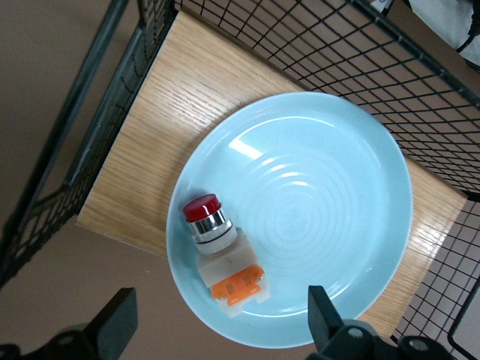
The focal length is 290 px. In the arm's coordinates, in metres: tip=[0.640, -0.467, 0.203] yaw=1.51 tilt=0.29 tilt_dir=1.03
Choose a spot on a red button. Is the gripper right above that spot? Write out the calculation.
Red button: at (222, 251)
Spot straight below the gripper: (218, 278)
Gap right in the picture ≈ 0.003 m
Gap up in the picture ≈ 0.015 m
Picture right, in the arm's axes = (cos(yaw), sin(yaw)) = (cos(1.51), sin(1.51)) = (0.061, 0.998)
Picture up, in the arm's axes = (-sin(yaw), cos(yaw)) = (-0.998, 0.061)
Move = gap right × picture right + gap up × picture up = 0.003 × (0.061, 0.998) + 0.015 × (-0.998, 0.061) = (-0.015, 0.004) m
New position = tip + move = (0.640, -0.467) + (-0.015, 0.004) = (0.625, -0.463) m
Distance to move = √((-0.015)² + 0.004²) = 0.016 m
Lined up (within 0.02 m)? 0.016 < 0.02, so yes
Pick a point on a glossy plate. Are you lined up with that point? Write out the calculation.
Glossy plate: at (315, 217)
Spot straight below the gripper: (218, 278)
Gap right in the picture ≈ 0.081 m
Gap up in the picture ≈ 0.020 m
Picture right, in the arm's axes = (cos(yaw), sin(yaw)) = (cos(1.51), sin(1.51)) = (0.061, 0.998)
Picture up, in the arm's axes = (-sin(yaw), cos(yaw)) = (-0.998, 0.061)
Move = gap right × picture right + gap up × picture up = 0.081 × (0.061, 0.998) + 0.020 × (-0.998, 0.061) = (-0.015, 0.082) m
New position = tip + move = (0.640, -0.467) + (-0.015, 0.082) = (0.625, -0.385) m
Distance to move = √((-0.015)² + 0.082²) = 0.083 m
Lined up (within 0.02 m)? 0.083 ≥ 0.02, so no
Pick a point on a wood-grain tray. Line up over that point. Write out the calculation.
Wood-grain tray: at (150, 143)
Spot straight below the gripper: (218, 278)
Gap right in the picture ≈ -0.036 m
Gap up in the picture ≈ 0.081 m
Picture right, in the arm's axes = (cos(yaw), sin(yaw)) = (cos(1.51), sin(1.51)) = (0.061, 0.998)
Picture up, in the arm's axes = (-sin(yaw), cos(yaw)) = (-0.998, 0.061)
Move = gap right × picture right + gap up × picture up = -0.036 × (0.061, 0.998) + 0.081 × (-0.998, 0.061) = (-0.083, -0.031) m
New position = tip + move = (0.640, -0.467) + (-0.083, -0.031) = (0.557, -0.498) m
Distance to move = √((-0.083)² + (-0.031)²) = 0.089 m
Lined up already (within 0.02 m)? 0.089 ≥ 0.02, so no
